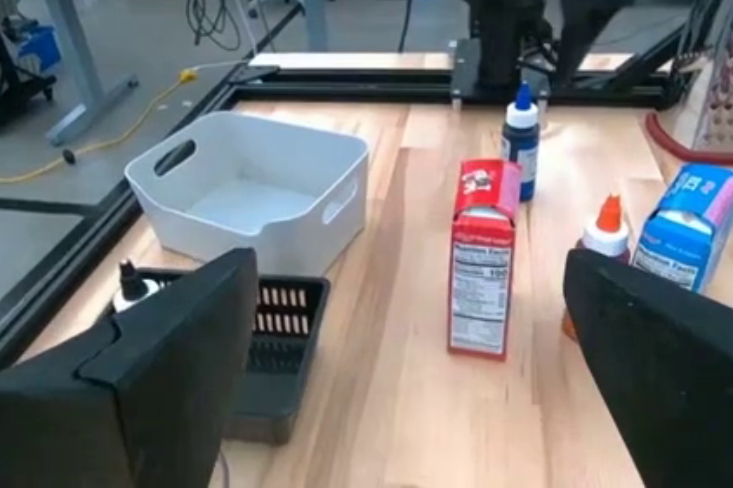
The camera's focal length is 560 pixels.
Question: right or left: to end up in the horizontal centre of the frame, which way does the bottle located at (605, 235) move?
Answer: Left.

Question: Is the red carton located at (482, 264) slimmer than 77 mm?
Answer: Yes.

Question: Which direction, right or left, would a robot push the bottle to get it to the red carton located at (482, 264)?
Answer: Left.

